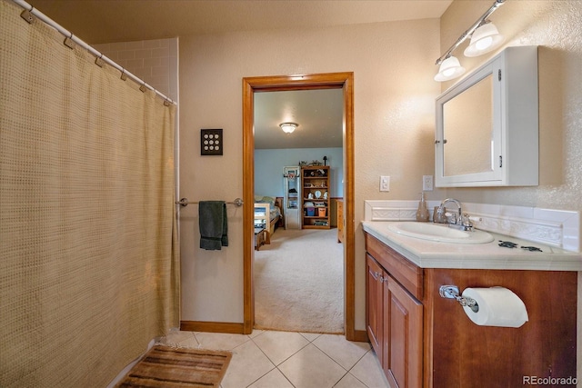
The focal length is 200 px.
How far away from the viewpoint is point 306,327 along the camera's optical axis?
1.64 metres

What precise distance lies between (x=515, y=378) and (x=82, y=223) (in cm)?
187

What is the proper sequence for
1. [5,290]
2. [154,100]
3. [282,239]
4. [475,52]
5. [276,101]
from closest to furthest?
[5,290]
[475,52]
[154,100]
[276,101]
[282,239]

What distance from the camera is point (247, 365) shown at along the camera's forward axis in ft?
4.22

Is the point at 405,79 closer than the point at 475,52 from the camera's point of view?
No

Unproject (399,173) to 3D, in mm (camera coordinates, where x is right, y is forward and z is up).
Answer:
(810, 1489, 156)

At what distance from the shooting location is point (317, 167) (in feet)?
19.3

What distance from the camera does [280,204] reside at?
20.2 feet

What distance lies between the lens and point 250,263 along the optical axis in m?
1.59

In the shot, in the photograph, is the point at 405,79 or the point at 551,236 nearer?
the point at 551,236

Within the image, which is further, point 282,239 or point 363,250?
point 282,239

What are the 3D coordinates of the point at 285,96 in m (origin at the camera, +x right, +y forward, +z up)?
(-0.08, 2.75, 1.34)

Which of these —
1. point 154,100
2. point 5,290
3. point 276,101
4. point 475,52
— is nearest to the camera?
point 5,290

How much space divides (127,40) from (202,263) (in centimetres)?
195

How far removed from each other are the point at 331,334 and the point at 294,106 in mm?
2908

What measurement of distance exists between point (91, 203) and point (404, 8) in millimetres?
2243

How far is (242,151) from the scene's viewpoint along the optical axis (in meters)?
1.57

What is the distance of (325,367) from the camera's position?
1268 mm

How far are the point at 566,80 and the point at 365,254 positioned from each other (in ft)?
4.15

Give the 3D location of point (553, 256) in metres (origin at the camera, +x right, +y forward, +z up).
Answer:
(0.90, 0.69, -0.22)

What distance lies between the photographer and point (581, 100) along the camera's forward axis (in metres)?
0.73

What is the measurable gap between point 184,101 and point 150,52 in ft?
1.69

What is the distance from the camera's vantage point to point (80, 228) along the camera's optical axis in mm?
947
